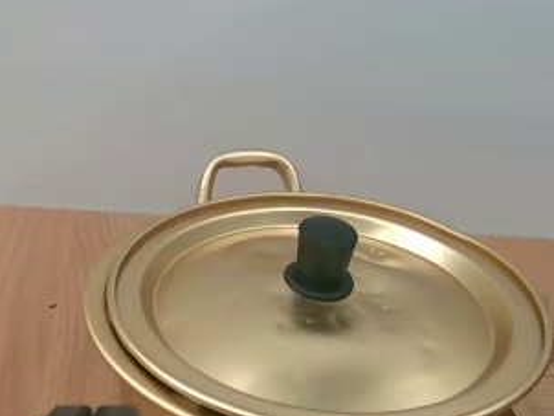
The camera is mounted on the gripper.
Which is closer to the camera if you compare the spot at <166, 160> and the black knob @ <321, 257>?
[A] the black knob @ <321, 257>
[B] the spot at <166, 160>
A
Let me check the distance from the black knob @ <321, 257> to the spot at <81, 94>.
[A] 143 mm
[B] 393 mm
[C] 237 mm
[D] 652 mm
C
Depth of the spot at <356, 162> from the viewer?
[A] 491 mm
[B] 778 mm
A
